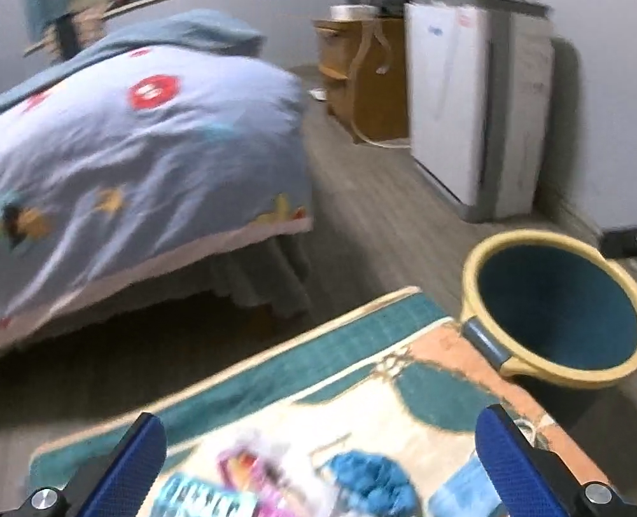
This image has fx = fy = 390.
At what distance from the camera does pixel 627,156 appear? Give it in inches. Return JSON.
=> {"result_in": 26.3}
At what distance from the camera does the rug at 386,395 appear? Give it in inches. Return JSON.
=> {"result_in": 14.3}
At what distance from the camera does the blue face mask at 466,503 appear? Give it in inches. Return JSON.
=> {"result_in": 9.3}
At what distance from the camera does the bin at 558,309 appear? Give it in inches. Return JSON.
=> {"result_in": 20.9}
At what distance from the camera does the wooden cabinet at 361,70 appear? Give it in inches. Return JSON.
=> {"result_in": 51.4}
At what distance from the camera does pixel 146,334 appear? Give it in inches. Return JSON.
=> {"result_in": 31.0}
